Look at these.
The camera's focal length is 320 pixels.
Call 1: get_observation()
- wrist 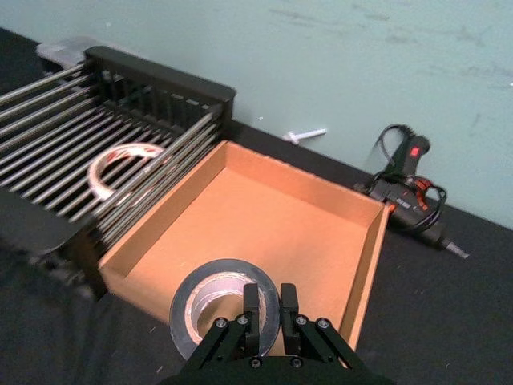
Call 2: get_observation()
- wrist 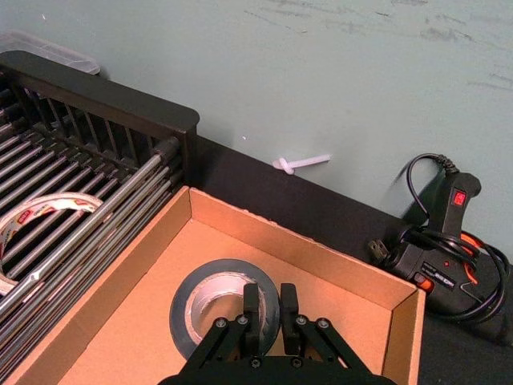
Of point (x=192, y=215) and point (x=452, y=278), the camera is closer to point (x=452, y=278).
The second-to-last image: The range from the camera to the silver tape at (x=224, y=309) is 0.260 m.
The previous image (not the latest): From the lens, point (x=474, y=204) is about 0.397 m away.
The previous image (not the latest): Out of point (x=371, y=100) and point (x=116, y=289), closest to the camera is point (x=116, y=289).
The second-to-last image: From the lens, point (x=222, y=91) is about 0.368 m away.
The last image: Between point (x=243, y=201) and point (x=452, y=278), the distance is 0.190 m.
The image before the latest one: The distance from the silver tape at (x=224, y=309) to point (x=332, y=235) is 0.147 m.
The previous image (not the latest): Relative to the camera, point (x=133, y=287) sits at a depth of 0.238 m.
